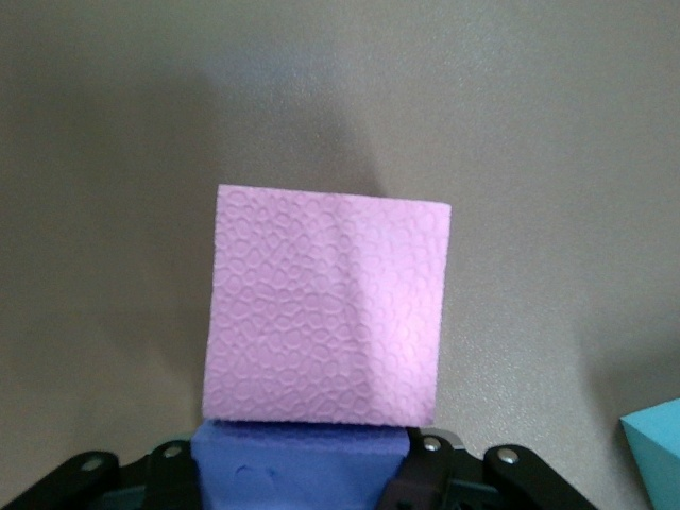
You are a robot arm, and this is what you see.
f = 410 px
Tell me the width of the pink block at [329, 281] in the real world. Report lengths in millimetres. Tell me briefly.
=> The pink block at [329, 281] has a width of 57 mm.
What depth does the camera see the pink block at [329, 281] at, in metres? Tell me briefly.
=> The distance from the camera to the pink block at [329, 281] is 0.101 m.
